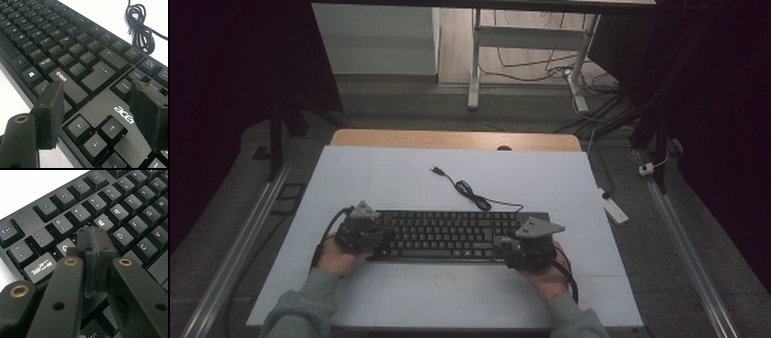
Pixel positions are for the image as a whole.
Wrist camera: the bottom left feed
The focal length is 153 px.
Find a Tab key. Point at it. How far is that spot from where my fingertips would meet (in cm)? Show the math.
Where the fingertips would meet: pixel (85, 247), depth ≈ 10.8 cm
Tab key: pixel (41, 269), depth ≈ 10.8 cm
Forward = object depth - fingertip depth = 10.8 - 10.8 = 0.0 cm
Right of the fingertips ≈ -3.2 cm
Down from the fingertips ≈ 1.5 cm
Straight-line distance = sqrt(forward^2 + right^2 + down^2) = sqrt(0.0^2 + (-3.2)^2 + 1.5^2) = 3.5 cm
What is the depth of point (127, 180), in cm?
14.6
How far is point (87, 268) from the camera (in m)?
0.086
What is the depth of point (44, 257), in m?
0.111
